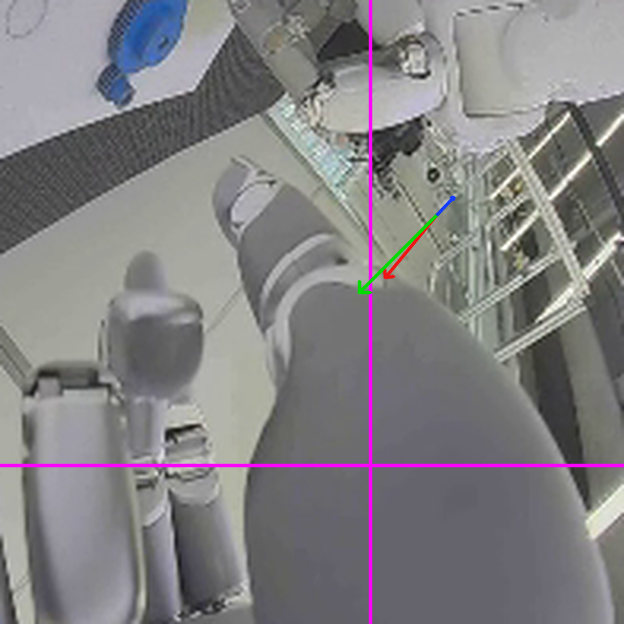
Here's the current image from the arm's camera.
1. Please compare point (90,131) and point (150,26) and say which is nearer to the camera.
Point (150,26).
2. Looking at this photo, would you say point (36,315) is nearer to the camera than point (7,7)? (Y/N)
N.
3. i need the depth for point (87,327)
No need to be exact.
About 1069 millimeters.
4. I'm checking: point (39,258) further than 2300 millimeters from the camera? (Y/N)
N.
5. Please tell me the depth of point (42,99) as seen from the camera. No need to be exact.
About 219 millimeters.
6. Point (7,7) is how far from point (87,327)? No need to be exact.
About 1053 millimeters.
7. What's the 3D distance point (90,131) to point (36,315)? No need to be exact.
About 876 millimeters.
